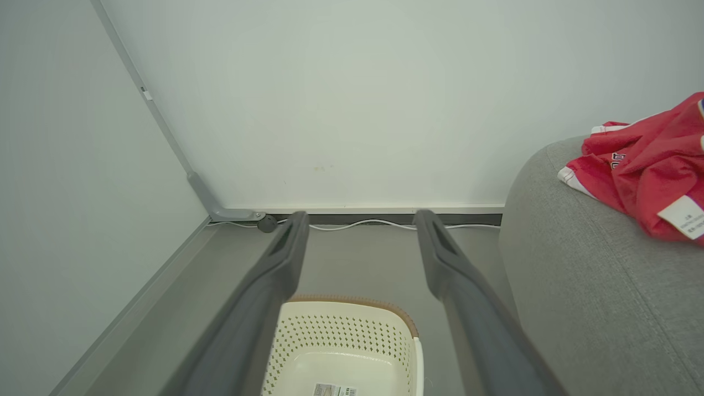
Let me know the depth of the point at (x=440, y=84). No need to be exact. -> 21 in
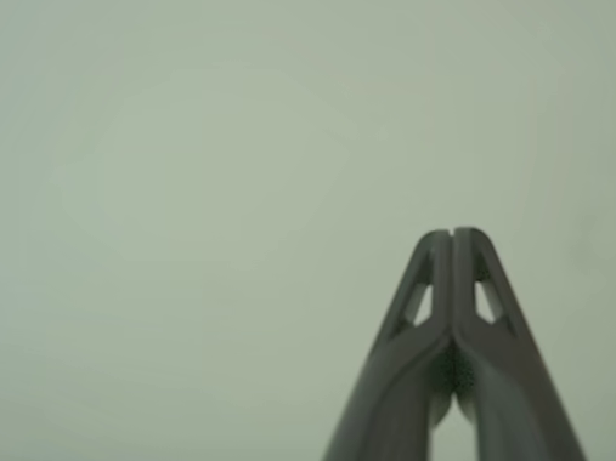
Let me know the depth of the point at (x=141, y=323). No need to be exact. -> 32 in
